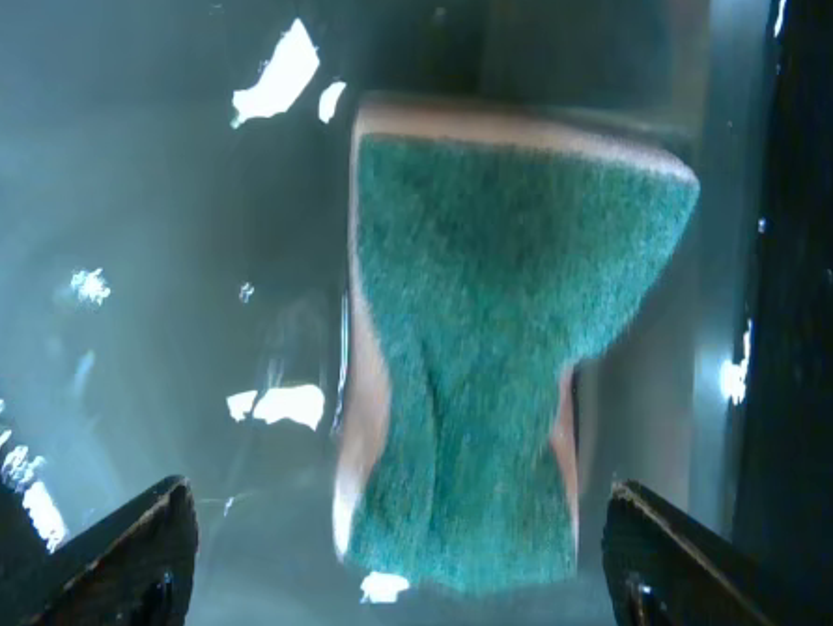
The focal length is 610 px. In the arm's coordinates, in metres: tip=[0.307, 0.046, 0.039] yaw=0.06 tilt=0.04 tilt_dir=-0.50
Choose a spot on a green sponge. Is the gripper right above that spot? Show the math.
Green sponge: pixel (497, 329)
Going straight down, the gripper lands at: (394, 444)
Gap right in the picture ~ 0.016 m
Gap up in the picture ~ 0.023 m
Picture right, in the arm's axes = (cos(yaw), sin(yaw)) = (cos(0.06), sin(0.06)) = (0.998, 0.060)
Picture up, in the arm's axes = (-sin(yaw), cos(yaw)) = (-0.060, 0.998)
Move = gap right * picture right + gap up * picture up = 0.016 * (0.998, 0.060) + 0.023 * (-0.060, 0.998) = (0.015, 0.024) m
Target = tip + move = (0.307, 0.046) + (0.015, 0.024) = (0.322, 0.070) m
Length of the move = sqrt(0.015**2 + 0.024**2) = 0.028 m
Lined up (within 0.02 m)? 0.028 >= 0.02, so no
